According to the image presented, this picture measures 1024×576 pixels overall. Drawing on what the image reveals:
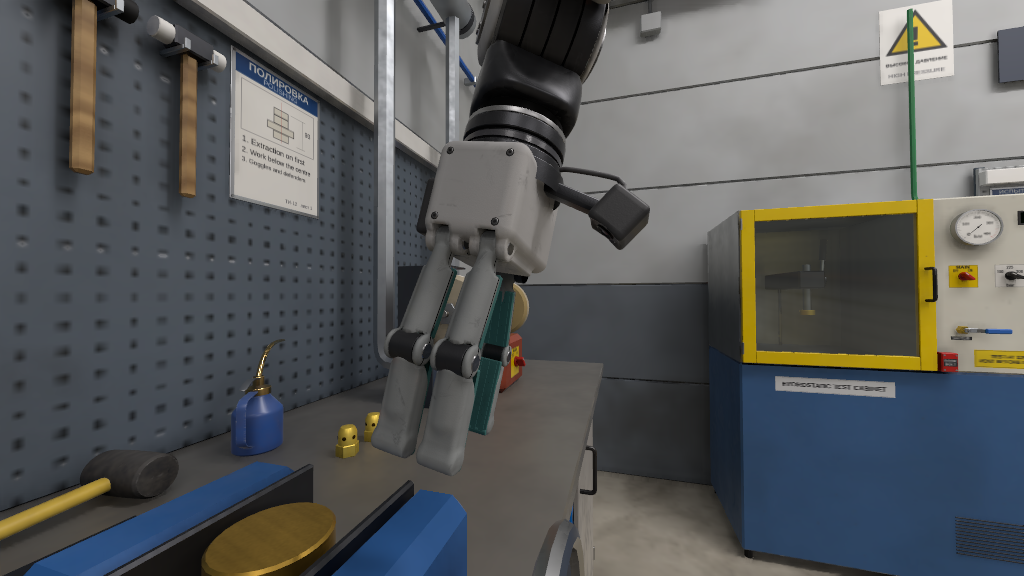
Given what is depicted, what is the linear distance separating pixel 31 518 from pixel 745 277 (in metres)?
1.935

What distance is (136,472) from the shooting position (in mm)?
477

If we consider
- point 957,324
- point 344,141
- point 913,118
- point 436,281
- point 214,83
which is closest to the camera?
point 436,281

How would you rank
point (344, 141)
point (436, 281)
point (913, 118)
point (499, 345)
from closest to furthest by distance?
point (436, 281), point (499, 345), point (344, 141), point (913, 118)

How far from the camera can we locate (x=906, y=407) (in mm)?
1400

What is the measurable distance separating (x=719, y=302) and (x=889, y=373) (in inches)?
26.17

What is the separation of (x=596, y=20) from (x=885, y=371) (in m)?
1.925

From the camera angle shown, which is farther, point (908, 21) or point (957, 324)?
point (908, 21)

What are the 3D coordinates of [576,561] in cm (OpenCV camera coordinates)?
(3.8, 16.0, 21.2)

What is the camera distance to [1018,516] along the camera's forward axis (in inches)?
51.36

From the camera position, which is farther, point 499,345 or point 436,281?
point 499,345

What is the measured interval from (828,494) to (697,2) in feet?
8.800

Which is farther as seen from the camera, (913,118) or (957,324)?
(913,118)

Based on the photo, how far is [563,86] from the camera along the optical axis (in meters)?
0.204

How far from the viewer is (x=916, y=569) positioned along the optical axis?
4.540 ft

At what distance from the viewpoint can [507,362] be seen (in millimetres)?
249

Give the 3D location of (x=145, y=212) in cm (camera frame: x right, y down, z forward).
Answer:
(-61.2, -12.6, 60.5)

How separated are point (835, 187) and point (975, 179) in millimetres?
559

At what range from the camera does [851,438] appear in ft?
4.752

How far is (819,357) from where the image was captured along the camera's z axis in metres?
1.463

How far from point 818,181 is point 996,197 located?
0.729m

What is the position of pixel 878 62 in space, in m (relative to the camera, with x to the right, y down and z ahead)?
(1.967, -1.210, 1.944)

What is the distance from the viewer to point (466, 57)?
201.0cm
